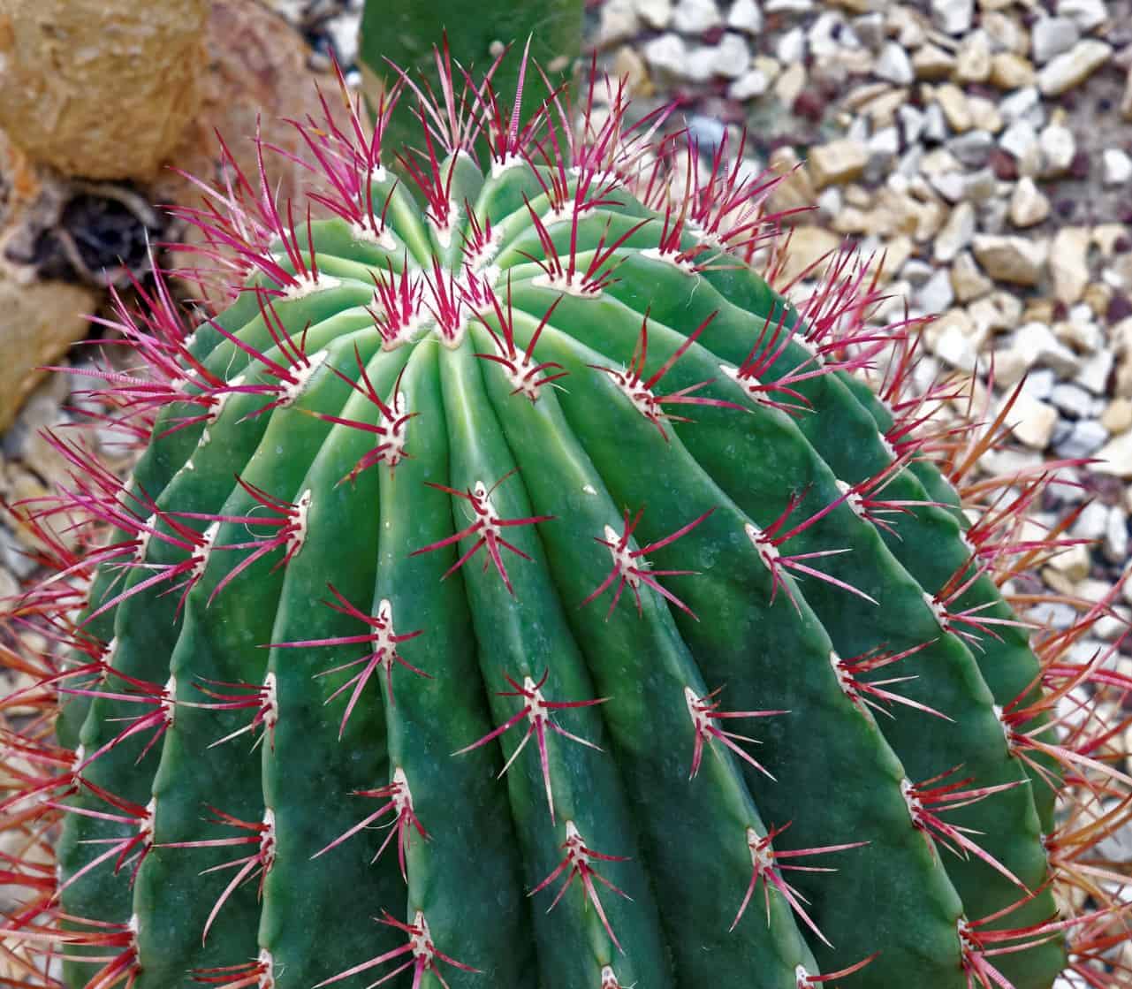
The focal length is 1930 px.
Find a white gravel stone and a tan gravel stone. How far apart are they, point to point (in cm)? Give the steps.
White gravel stone: pixel (1074, 65), depth: about 73.0 cm
Tan gravel stone: pixel (1070, 262), depth: about 70.4 cm
Offset in the image plane: about 7.8 cm
Depth offset = 73.0 - 70.4 = 2.6 cm
Total distance = sqrt(offset in the image plane^2 + depth offset^2) = sqrt(7.8^2 + 2.6^2) = 8.2 cm
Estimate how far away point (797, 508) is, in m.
0.43
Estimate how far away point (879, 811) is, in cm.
42.4
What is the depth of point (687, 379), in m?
0.42
